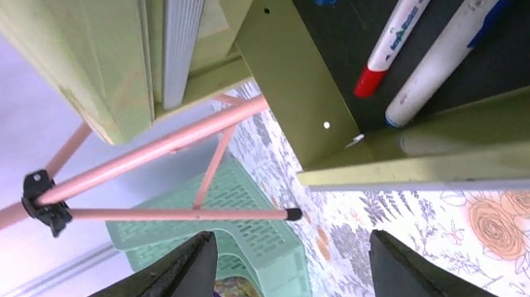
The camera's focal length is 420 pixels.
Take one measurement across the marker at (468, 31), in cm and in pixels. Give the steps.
Physical size ≈ 1.5 cm
Endpoints: (452, 17), (480, 41)
Apparent size = √((480 − 452)² + (41 − 17)²) = 37 px
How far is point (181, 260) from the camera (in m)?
0.110
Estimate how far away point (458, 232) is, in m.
0.293
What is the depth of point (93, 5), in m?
0.106
